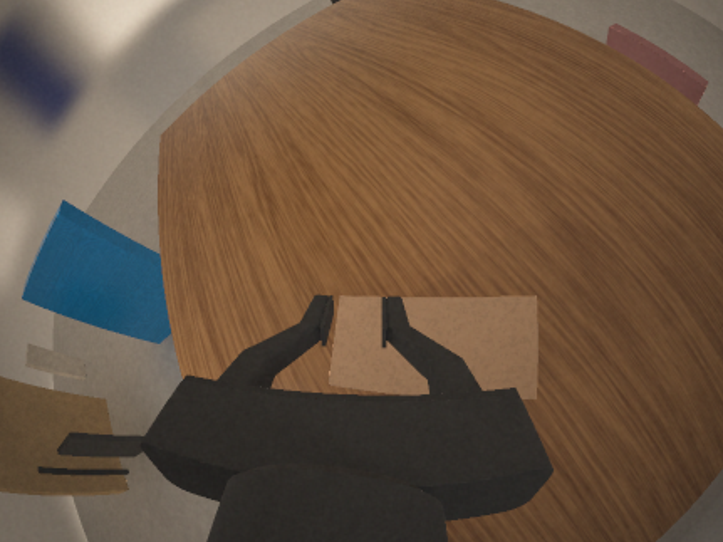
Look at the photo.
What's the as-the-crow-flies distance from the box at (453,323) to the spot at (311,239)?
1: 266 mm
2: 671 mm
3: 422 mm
1: 266 mm

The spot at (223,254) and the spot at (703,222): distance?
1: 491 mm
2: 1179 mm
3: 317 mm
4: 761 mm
4: 761 mm

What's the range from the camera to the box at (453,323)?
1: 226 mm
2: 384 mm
1: 226 mm

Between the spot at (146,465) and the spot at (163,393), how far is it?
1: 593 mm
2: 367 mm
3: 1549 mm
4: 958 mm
1: 593 mm

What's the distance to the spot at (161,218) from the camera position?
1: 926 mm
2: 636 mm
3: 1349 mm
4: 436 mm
2: 636 mm

